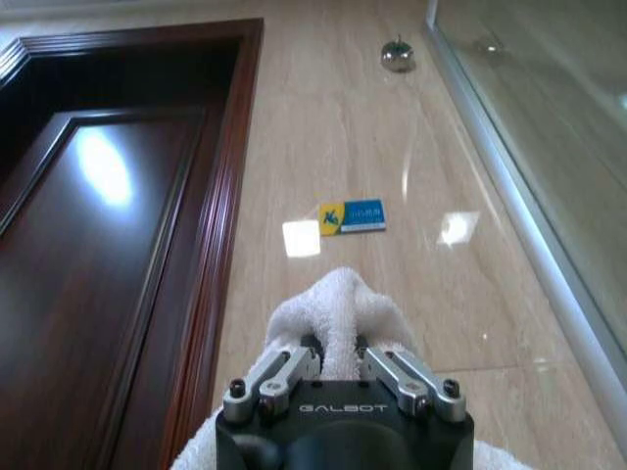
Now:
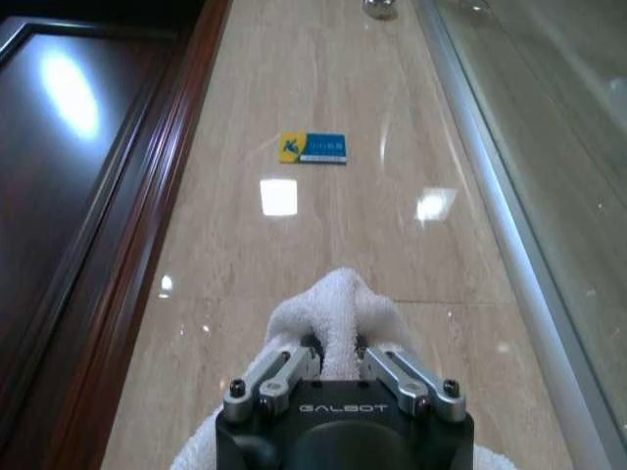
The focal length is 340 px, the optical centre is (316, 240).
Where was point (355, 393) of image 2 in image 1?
on the gripper
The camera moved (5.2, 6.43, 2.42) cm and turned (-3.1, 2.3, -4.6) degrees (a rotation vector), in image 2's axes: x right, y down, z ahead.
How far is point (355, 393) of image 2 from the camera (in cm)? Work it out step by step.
Match in image 1: it moves with the camera, so can't triangulate
Depth by eye ≈ 13.8 cm
